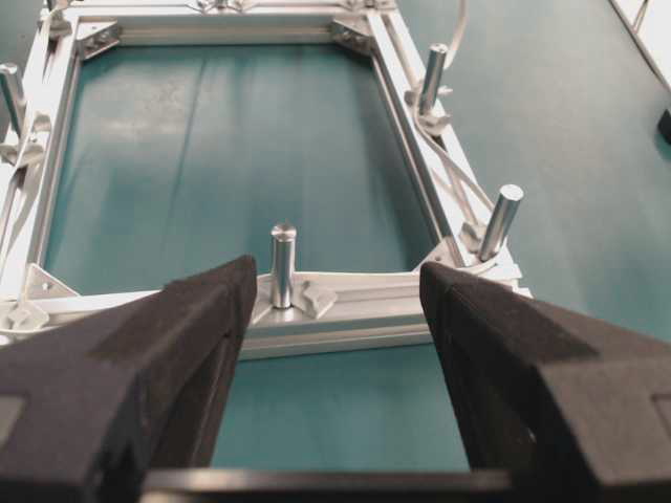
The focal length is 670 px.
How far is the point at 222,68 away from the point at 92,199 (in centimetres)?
18.6

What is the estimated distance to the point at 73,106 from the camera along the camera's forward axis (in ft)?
1.688

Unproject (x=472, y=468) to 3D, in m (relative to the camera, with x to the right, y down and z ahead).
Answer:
(0.028, 0.042, 0.128)

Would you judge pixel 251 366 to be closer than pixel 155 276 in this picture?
Yes

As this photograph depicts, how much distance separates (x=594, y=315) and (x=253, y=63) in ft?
1.147

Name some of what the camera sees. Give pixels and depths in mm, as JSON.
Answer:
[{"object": "pin", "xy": [282, 264], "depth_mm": 332}]

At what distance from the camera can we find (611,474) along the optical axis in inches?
3.32

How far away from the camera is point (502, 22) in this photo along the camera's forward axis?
0.664m

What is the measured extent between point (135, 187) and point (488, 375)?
38.5cm

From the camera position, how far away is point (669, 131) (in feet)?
1.775

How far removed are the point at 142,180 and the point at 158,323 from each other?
0.367 m

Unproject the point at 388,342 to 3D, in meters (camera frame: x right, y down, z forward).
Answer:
(0.036, 0.053, 0.374)

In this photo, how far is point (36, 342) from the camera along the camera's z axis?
10.5 centimetres

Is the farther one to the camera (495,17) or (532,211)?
(495,17)

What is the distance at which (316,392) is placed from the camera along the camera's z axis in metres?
0.355

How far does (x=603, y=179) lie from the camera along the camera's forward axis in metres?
0.500

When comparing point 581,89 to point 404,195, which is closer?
point 404,195

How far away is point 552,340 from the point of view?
0.101 m
